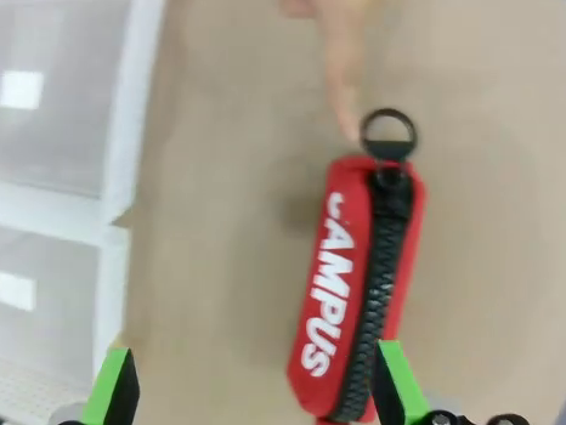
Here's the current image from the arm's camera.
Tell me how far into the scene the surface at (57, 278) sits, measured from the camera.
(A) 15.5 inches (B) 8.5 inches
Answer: (A)
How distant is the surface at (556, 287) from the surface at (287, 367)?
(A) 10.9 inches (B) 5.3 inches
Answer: (A)
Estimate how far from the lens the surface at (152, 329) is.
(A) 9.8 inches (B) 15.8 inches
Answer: (B)
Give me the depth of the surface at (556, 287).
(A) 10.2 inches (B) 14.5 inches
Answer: (B)
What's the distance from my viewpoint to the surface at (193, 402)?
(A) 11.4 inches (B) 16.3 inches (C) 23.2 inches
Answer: (B)
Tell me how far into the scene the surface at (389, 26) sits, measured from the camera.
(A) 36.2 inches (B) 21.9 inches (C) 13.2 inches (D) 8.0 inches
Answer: (C)
